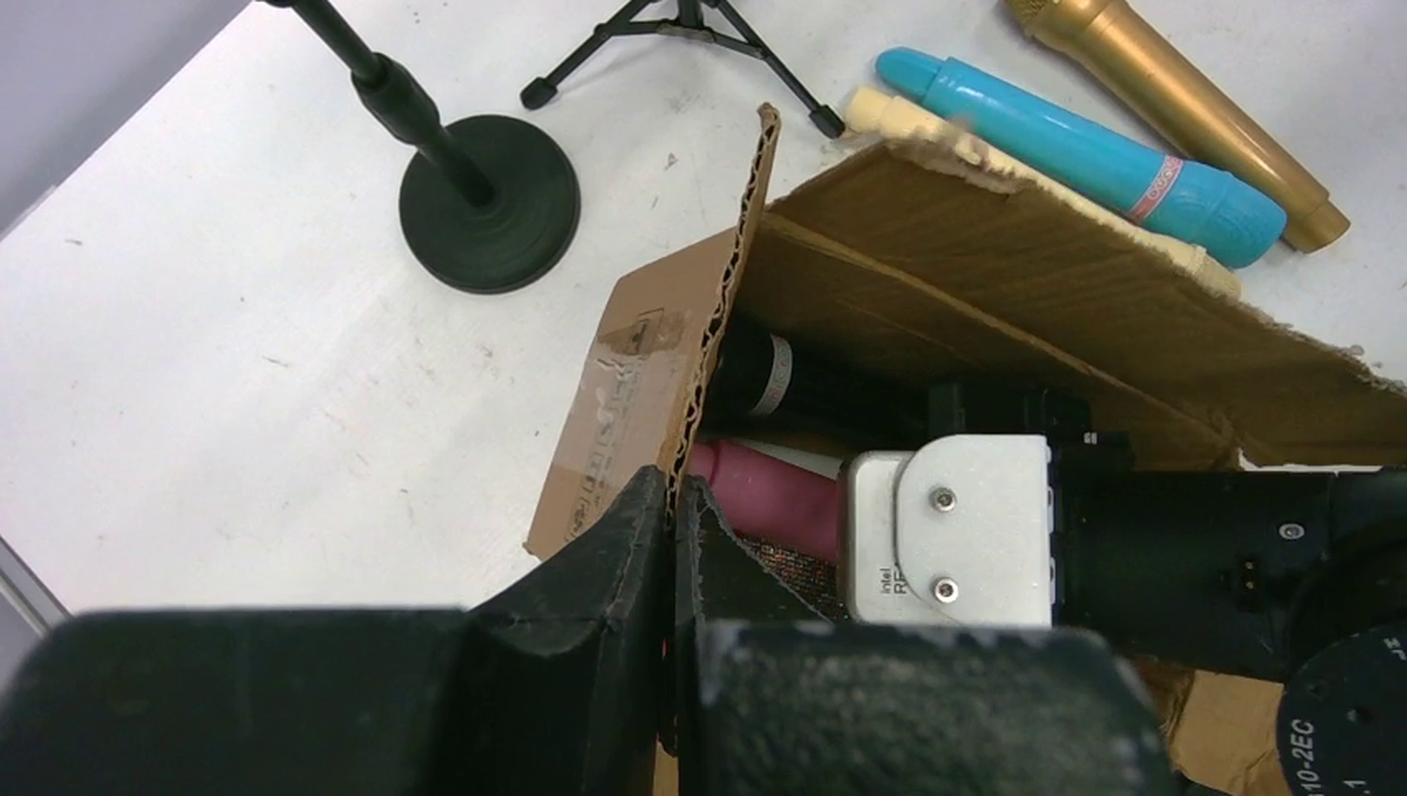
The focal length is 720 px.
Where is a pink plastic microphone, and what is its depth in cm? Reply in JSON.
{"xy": [778, 501], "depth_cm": 27.6}
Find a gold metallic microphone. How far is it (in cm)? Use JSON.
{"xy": [1097, 32], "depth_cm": 39.8}
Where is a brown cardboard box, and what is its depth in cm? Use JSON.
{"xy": [925, 266], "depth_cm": 19.9}
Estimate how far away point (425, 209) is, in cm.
42.7
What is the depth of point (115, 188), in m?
0.455
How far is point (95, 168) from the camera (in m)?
0.457
